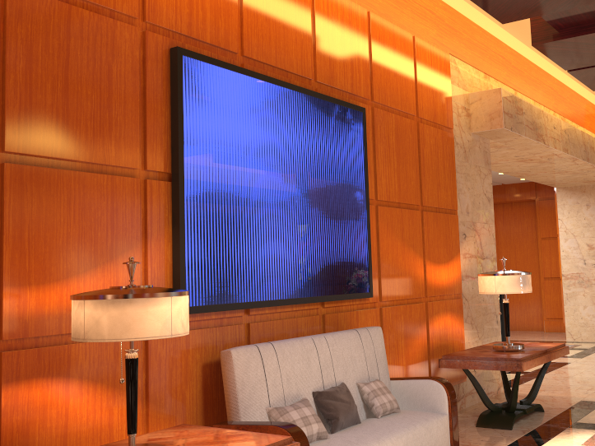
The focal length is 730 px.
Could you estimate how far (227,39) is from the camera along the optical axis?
4.42 m

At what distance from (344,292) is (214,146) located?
159cm

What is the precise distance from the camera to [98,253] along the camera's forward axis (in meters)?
3.55

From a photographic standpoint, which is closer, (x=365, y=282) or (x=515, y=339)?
(x=365, y=282)

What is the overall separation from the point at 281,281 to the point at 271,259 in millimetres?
165

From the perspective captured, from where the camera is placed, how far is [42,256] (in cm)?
330

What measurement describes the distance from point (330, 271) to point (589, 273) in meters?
9.06

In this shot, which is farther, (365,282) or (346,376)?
(365,282)

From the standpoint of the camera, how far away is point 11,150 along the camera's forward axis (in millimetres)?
3214

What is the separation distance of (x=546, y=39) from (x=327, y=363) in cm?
365

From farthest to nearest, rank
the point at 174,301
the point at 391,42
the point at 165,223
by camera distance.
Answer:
the point at 391,42 → the point at 165,223 → the point at 174,301

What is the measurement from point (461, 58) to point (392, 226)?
8.07ft

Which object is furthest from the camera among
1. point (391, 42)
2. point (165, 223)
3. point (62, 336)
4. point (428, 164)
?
point (428, 164)

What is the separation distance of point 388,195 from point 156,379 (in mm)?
2756

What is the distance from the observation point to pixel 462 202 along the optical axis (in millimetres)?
7218

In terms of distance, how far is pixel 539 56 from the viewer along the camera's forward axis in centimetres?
970

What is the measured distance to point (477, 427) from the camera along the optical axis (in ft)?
20.0

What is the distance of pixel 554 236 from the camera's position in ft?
47.0

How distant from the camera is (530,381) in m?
8.39

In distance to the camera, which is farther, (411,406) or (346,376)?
(411,406)

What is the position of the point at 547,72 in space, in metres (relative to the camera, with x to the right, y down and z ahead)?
(3.49, -2.11, 9.96)

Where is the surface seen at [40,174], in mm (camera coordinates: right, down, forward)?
(-1149, -221, 3321)

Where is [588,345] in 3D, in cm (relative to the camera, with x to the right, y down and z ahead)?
(480, 202, 1189)
